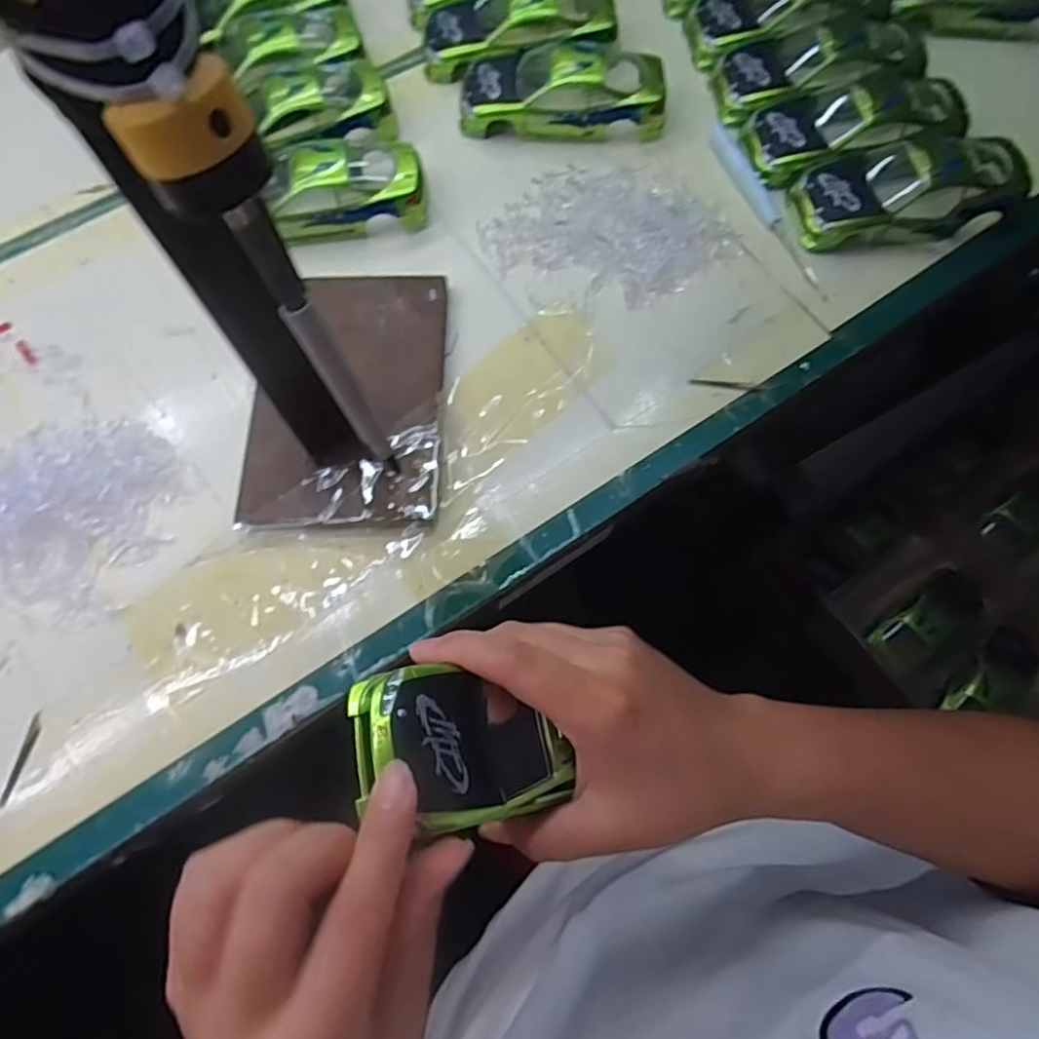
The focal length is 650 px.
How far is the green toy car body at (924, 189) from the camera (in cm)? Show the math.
Endpoints: (792, 212), (1030, 173)
Real span ≈ 14.1 cm
Span in pixels = √((1030 - 792)² + (212 - 173)²) = 241 px
Distance from the camera = focal length × real span / span in pixels = 650 × 14.1 / 241 = 38.0 cm
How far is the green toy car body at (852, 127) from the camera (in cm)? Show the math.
Endpoints: (745, 155), (959, 91)
Real span ≈ 13.6 cm
Span in pixels = √((959 - 745)² + (155 - 91)²) = 223 px
Distance from the camera = focal length × real span / span in pixels = 650 × 13.6 / 223 = 39.6 cm
